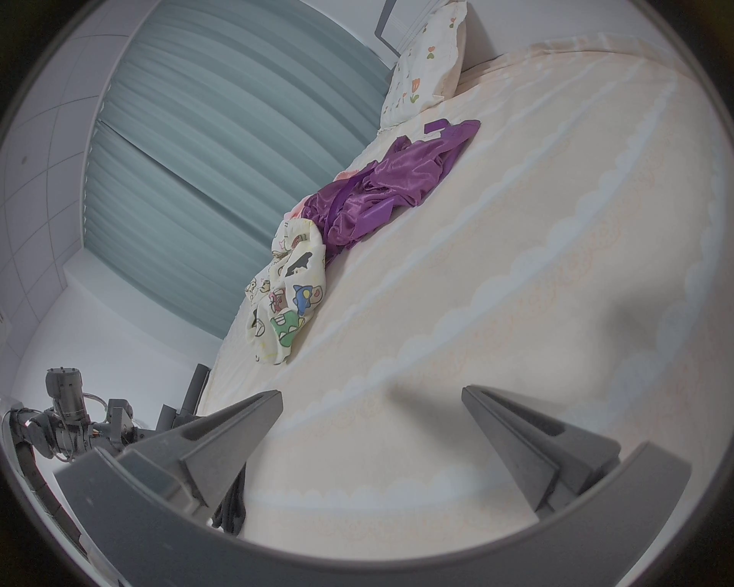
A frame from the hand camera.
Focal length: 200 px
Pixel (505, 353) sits 8 cm from the camera.
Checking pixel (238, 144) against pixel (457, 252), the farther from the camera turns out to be pixel (238, 144).
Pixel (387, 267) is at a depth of 19 cm.
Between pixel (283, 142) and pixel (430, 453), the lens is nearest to pixel (430, 453).
